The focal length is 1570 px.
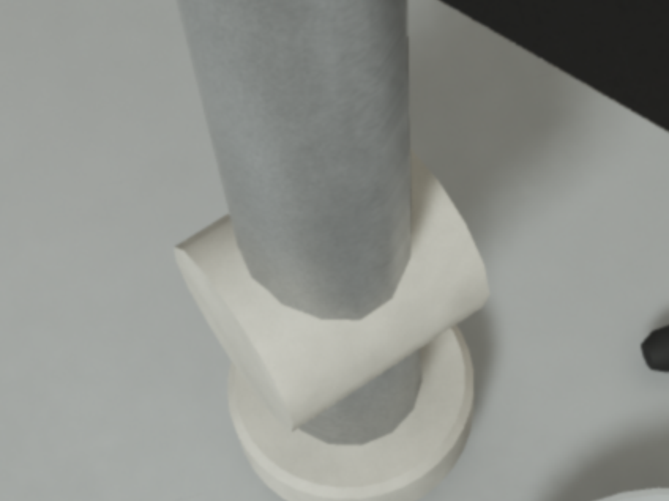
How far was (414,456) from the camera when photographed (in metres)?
0.711

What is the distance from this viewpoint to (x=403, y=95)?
1.621 feet

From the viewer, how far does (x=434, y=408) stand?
721 mm

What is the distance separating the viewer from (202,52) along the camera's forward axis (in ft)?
1.491

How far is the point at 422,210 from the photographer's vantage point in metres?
0.607

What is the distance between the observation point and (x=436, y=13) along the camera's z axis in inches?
34.27

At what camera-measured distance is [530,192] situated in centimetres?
81.2

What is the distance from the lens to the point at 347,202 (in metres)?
0.516

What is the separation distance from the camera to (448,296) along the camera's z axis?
2.030 feet
